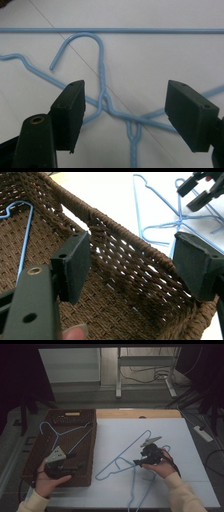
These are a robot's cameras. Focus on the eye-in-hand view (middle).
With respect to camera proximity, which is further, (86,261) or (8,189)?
(8,189)

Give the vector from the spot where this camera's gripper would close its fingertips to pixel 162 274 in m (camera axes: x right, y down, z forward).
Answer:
(0.035, 0.022, 0.029)

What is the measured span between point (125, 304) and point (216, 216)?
0.310 meters

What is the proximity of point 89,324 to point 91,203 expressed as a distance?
0.277 meters

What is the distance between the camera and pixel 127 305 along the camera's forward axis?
21.6cm

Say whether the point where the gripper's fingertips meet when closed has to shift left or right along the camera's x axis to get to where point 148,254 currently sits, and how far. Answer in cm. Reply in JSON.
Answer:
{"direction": "right", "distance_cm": 2.1}

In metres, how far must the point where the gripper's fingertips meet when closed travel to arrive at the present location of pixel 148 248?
0.034

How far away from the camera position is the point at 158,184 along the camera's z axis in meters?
0.437

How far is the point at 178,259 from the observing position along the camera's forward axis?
10.4 centimetres

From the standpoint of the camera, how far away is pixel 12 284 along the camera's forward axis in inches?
9.29

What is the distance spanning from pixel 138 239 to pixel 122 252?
1.34 inches

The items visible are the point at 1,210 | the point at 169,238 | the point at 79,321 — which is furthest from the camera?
the point at 1,210

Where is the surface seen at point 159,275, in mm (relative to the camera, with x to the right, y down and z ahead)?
(45, 18, 140)

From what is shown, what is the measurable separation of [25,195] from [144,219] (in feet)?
0.863

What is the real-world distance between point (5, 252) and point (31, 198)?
0.120 m

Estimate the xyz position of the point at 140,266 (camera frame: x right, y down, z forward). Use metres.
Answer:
(0.030, 0.011, 0.154)

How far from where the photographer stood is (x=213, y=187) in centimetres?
24.7

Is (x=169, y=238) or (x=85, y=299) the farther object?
(x=169, y=238)

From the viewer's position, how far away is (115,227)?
155 millimetres

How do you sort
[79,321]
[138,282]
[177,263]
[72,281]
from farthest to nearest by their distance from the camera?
[79,321], [138,282], [177,263], [72,281]

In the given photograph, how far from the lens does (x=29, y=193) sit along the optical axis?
308mm

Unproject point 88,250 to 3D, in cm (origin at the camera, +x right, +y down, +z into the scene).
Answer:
(-1.6, -0.4, 11.0)

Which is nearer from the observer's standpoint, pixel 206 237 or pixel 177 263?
pixel 177 263

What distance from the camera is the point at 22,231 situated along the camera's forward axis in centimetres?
30.4

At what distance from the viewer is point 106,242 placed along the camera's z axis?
18.6 centimetres

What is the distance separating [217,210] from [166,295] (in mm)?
344

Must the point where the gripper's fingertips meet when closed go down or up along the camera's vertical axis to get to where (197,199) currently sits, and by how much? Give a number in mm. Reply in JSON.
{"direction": "up", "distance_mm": 97}
